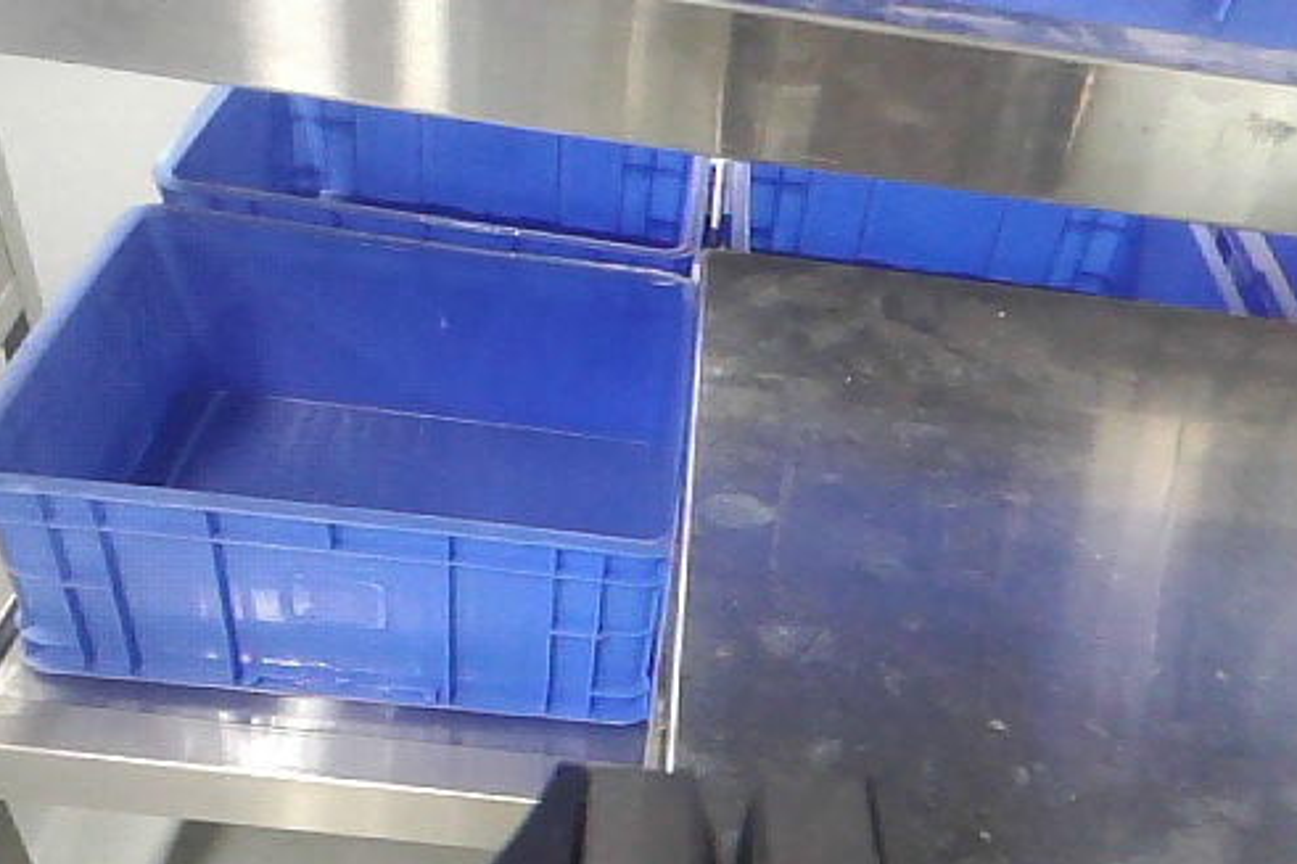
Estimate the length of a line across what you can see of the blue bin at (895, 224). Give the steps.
True size: about 31.6 cm
Edges: (749, 205), (1129, 255)
Apparent size = sqrt((1129 - 749)^2 + (255 - 205)^2) = 383 px
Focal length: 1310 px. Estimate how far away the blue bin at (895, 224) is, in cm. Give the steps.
Depth = focal length * true size / apparent size = 1310 * 31.6 / 383 = 108.1 cm
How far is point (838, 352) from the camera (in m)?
0.511
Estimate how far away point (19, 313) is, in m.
1.507
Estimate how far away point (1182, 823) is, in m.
0.361
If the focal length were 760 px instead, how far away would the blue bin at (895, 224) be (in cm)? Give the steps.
Depth = focal length * true size / apparent size = 760 * 31.6 / 383 = 62.7 cm
